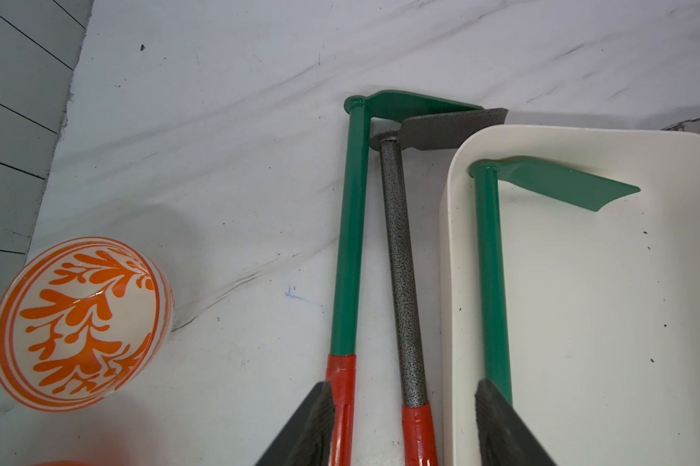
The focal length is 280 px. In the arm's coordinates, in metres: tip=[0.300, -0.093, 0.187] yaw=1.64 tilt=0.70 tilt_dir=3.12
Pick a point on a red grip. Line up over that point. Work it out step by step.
Red grip: at (420, 444)
Where the gripper would land: (375, 334)
Offset right in the image ≈ 0.037 m
Offset up in the image ≈ -0.079 m
Image right, in the arm's axes = (cos(yaw), sin(yaw)) = (cos(1.64), sin(1.64)) = (-0.069, 0.998)
Image up, in the arm's axes = (-sin(yaw), cos(yaw)) = (-0.998, -0.069)
Move = offset right × image right + offset up × image up = 0.037 × (-0.069, 0.998) + (-0.079) × (-0.998, -0.069) = (0.076, 0.042) m
New position = tip + move = (0.300, -0.093) + (0.076, 0.042) = (0.376, -0.051) m
Distance to move = √(0.076² + 0.042²) = 0.087 m
Lined up before moving (within 0.02 m)? 0.087 ≥ 0.02, so no
